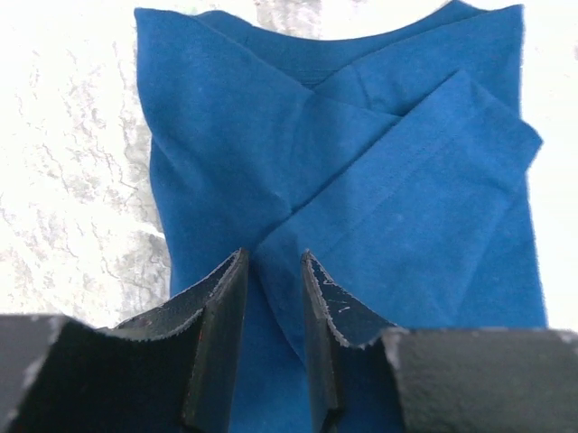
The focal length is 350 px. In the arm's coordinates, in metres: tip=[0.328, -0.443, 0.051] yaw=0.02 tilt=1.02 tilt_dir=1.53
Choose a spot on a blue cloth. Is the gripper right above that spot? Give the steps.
Blue cloth: pixel (377, 152)
Going straight down, the gripper lands at: (271, 261)
Gap right in the picture ~ 0.054 m
Gap up in the picture ~ 0.057 m
Picture right, in the arm's axes = (cos(yaw), sin(yaw)) = (cos(0.02), sin(0.02)) = (1.000, 0.020)
Picture up, in the arm's axes = (-sin(yaw), cos(yaw)) = (-0.020, 1.000)
Move = gap right * picture right + gap up * picture up = 0.054 * (1.000, 0.020) + 0.057 * (-0.020, 1.000) = (0.053, 0.058) m
Goal = tip + move = (0.328, -0.443) + (0.053, 0.058) = (0.381, -0.385) m
Length of the move = sqrt(0.053**2 + 0.058**2) = 0.079 m
Lined up (within 0.02 m)? 0.079 >= 0.02, so no
